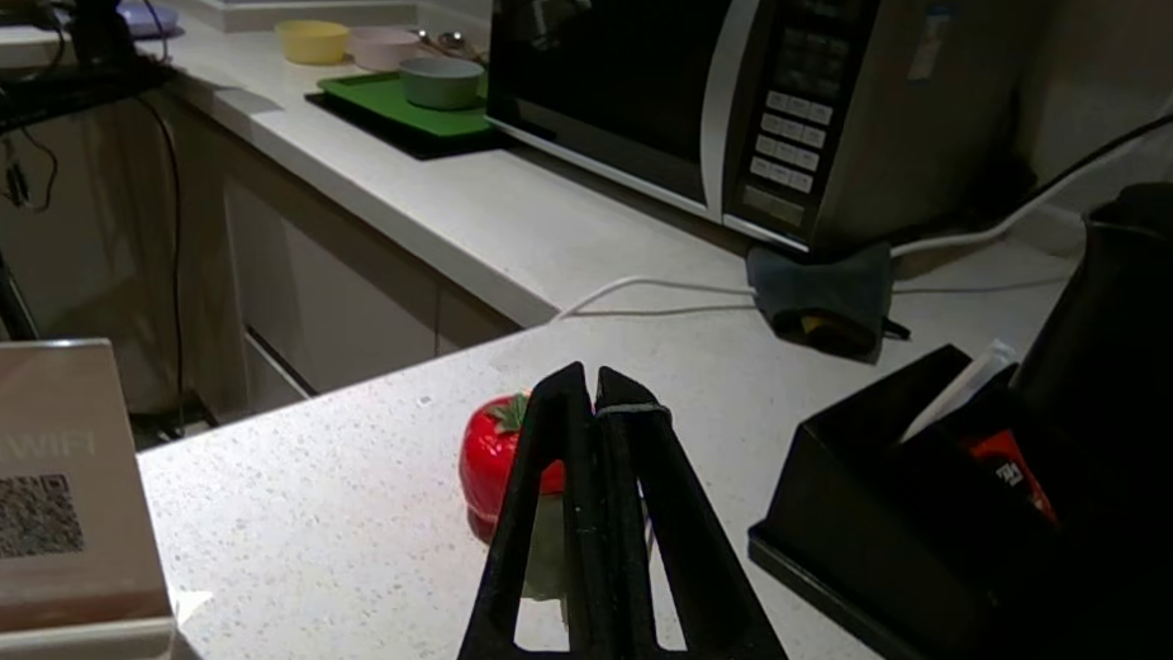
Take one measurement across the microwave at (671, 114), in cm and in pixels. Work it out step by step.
Real size ~ 57.8 cm
Endpoints: (488, 114), (1011, 114)
Size in the image = 1011 - 488 = 523 px
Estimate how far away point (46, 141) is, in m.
1.455
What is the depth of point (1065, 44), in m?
0.825
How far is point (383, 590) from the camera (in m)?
0.432
